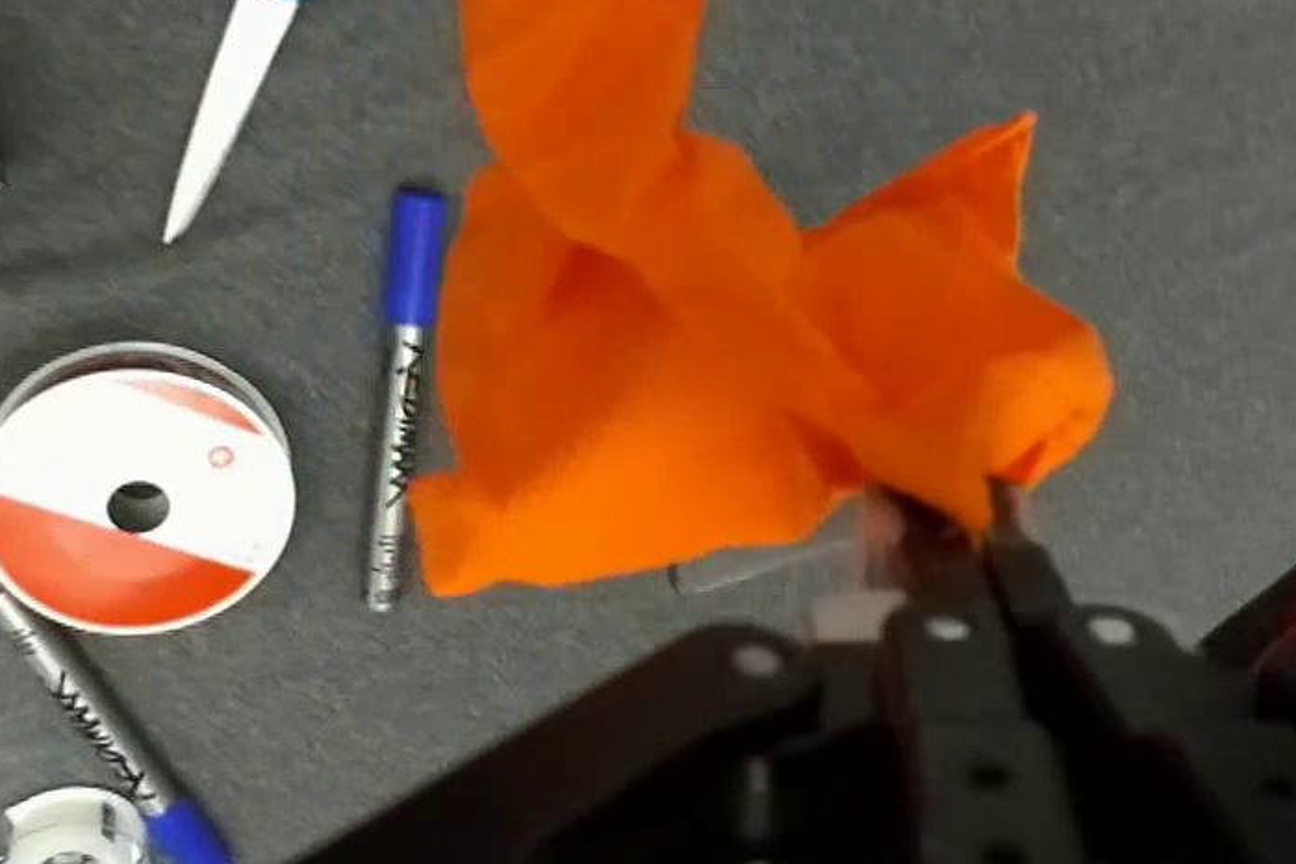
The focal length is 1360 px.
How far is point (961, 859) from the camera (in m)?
0.088
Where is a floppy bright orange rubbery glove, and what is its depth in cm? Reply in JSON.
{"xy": [718, 366], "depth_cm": 16.1}
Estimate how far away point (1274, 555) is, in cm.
67.7
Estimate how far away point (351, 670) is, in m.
0.531
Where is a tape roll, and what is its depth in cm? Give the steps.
Position in the image: (132, 471)
Edges: (131, 343), (131, 635)
Span in pixels = 635 - 343 = 292 px
Physical span ~ 10.0 cm
Distance from the camera = focal length * physical span / span in pixels = 1360 * 10.0 / 292 = 46.6 cm
